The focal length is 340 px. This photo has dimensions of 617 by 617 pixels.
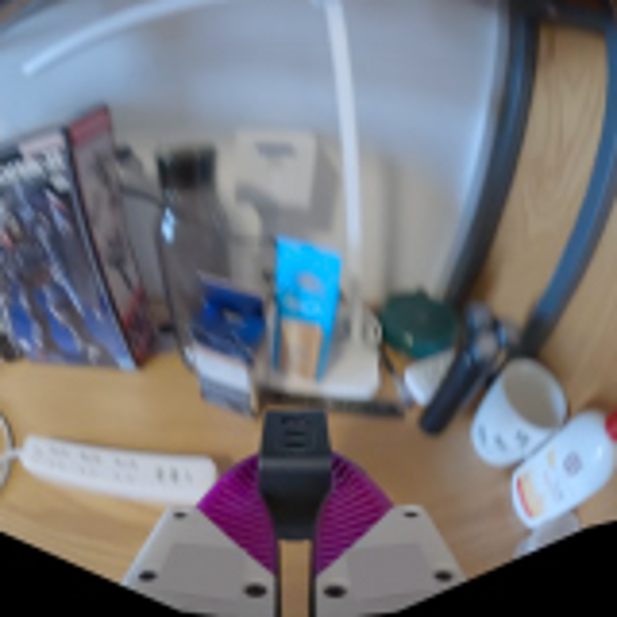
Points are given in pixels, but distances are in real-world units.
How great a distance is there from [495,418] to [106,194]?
1.462ft

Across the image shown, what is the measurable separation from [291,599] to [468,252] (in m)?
0.496

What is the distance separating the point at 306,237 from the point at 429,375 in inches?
9.90

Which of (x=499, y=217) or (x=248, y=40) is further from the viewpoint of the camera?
(x=499, y=217)

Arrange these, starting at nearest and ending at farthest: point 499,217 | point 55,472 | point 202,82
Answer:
point 55,472 < point 202,82 < point 499,217

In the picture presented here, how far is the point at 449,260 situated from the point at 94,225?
1.616 feet

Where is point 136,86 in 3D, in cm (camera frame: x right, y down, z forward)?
(-20.4, -27.5, 30.4)

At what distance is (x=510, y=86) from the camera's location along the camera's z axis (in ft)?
0.958

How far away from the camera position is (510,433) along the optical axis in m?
0.280

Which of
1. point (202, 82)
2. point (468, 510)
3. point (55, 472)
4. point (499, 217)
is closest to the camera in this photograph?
point (55, 472)

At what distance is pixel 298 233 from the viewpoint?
468 mm

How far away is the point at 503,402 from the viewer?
290 mm

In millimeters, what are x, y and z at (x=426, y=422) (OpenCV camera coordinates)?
(133, 125, 346)

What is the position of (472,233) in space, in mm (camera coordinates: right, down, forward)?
(244, -112, 450)

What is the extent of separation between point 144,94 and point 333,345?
0.393 metres

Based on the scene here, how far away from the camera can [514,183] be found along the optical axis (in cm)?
37.4

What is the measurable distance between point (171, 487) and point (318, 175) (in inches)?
15.51

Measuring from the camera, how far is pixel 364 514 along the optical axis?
0.097m

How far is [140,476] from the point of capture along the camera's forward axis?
0.257 m

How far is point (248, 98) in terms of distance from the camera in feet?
1.117

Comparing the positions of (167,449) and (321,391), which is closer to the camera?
(167,449)

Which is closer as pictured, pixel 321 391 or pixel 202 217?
pixel 202 217

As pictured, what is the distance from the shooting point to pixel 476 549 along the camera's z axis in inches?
9.55
